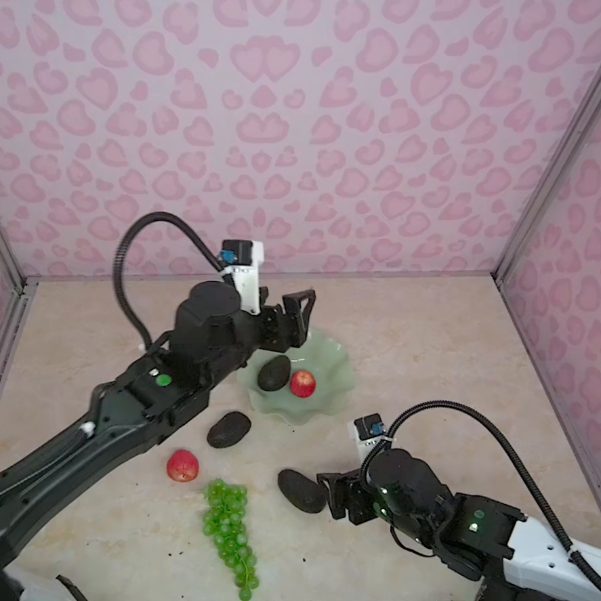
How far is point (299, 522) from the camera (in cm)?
86.2
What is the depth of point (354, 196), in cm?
110.0
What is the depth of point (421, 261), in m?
1.243
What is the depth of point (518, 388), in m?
1.036
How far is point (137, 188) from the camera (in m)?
1.082
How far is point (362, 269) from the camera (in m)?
1.259
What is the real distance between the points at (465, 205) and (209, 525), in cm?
85.9
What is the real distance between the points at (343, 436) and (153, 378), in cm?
54.1
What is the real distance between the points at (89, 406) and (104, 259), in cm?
78.9
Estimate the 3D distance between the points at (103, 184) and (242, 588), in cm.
81.2
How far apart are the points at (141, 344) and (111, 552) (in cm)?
44.7
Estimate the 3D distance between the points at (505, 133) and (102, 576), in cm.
109.2
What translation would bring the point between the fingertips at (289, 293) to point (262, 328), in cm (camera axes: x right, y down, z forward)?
-4.3, 4.8, -8.7
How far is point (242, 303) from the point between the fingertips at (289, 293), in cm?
19.8
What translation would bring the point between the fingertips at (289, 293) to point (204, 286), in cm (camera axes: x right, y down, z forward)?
-11.2, 0.2, -16.8
